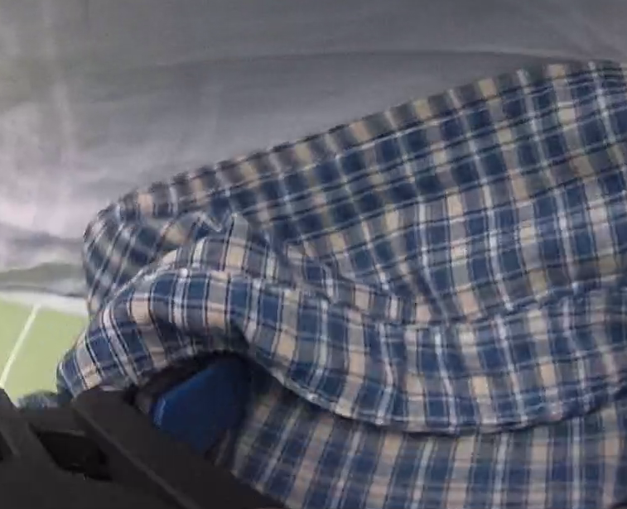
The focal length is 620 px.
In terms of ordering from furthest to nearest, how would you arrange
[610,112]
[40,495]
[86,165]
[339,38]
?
[86,165]
[339,38]
[610,112]
[40,495]

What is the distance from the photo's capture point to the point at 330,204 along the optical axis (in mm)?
136

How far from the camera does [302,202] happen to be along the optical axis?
0.458ft

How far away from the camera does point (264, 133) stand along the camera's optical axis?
0.155 m

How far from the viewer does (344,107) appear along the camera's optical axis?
0.484ft

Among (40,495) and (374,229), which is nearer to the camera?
(40,495)

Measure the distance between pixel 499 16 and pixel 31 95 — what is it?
140mm

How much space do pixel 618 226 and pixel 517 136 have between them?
2.9cm

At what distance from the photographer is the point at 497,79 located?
0.130m

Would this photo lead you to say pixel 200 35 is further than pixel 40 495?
Yes

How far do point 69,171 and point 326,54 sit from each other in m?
0.085

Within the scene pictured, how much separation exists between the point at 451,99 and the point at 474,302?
0.045m

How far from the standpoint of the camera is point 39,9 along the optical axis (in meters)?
0.163

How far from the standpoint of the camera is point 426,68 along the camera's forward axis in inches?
5.42

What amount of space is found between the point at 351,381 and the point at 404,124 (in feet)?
0.185

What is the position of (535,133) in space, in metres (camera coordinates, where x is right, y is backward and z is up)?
(0.046, -0.122, 0.025)

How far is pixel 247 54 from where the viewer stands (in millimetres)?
151

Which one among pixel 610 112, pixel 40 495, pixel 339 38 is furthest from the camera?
pixel 339 38

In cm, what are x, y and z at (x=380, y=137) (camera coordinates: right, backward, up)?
(1.4, -13.4, 2.6)

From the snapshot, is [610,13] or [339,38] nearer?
[610,13]

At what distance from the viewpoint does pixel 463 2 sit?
5.05 inches

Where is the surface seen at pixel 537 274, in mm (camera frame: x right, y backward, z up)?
(44, -117, -4)

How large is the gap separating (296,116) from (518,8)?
60 mm
